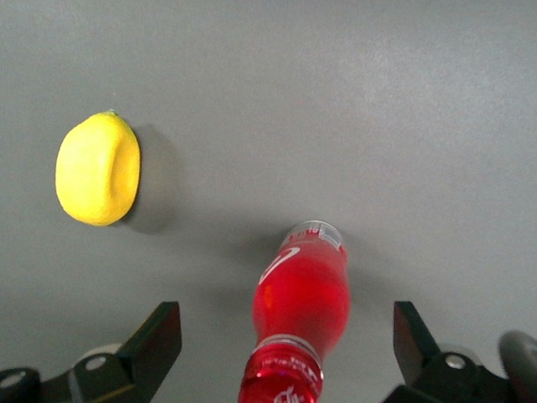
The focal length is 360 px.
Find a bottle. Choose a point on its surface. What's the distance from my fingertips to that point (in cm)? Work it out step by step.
Where the fingertips would meet: pixel (282, 308), depth ~ 15.5 cm
Bottle: pixel (302, 300), depth ~ 15.9 cm
Ahead = object depth - fingertip depth = 15.9 - 15.5 = 0.4 cm
Right of the fingertips ~ 0.8 cm
Down from the fingertips ~ -0.2 cm
Straight-line distance = sqrt(ahead**2 + right**2 + down**2) = sqrt(0.4**2 + 0.8**2 + (-0.2)**2) = 0.9 cm
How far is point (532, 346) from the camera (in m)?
0.261
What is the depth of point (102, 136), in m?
0.255
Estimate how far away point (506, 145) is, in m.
0.280
